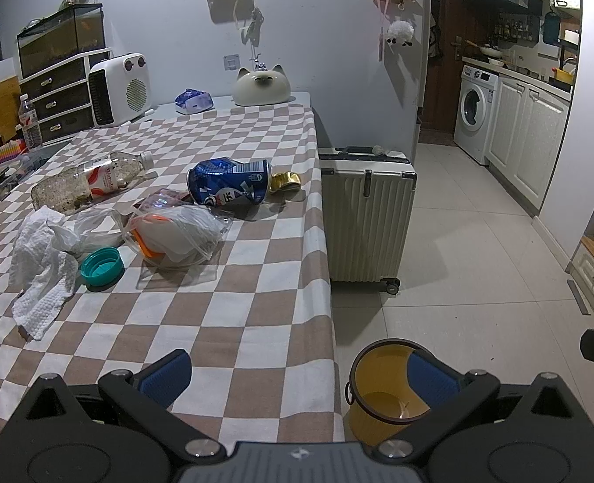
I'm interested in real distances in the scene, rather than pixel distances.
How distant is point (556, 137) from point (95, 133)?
227.0cm

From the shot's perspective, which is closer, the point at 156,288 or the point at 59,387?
the point at 59,387

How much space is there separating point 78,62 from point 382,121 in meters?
1.10

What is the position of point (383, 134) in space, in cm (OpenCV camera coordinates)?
(32.4, -40.8, 116.6)

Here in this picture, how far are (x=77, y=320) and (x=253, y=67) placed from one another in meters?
0.88

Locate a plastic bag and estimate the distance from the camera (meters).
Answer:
[177, 237], 0.310 meters

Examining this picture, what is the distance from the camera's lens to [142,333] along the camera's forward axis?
0.837ft

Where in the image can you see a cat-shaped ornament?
(261,86)

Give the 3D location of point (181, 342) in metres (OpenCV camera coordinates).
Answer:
(-0.096, 0.081, 0.248)

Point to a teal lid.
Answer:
(101, 266)

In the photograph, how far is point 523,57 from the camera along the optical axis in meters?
2.10

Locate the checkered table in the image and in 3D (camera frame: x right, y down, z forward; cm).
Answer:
(221, 334), at (-6.2, 7.5, 25.6)

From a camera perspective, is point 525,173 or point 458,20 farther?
point 458,20

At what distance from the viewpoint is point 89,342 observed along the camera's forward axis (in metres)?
0.24

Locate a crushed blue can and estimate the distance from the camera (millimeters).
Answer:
(230, 182), 385 millimeters

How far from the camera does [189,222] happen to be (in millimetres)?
318

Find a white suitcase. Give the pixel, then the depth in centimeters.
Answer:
(366, 220), 112.6 centimeters

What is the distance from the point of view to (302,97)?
99.4 centimetres

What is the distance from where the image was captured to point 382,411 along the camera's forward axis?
0.89m

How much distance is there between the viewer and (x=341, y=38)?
96.4 centimetres

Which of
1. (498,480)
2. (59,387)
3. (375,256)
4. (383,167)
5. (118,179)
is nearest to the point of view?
(498,480)

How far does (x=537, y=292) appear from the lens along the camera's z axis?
1281mm

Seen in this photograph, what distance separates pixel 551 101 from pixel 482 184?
91.0cm
